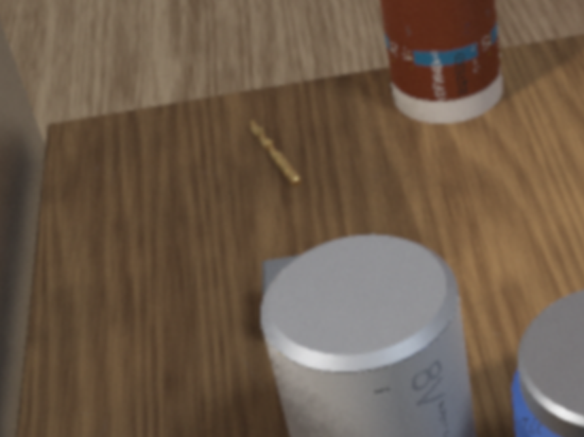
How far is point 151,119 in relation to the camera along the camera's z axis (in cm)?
81.7

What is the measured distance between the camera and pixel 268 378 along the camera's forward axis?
633 mm

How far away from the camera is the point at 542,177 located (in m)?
0.71

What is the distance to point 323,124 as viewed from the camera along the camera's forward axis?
0.79 metres
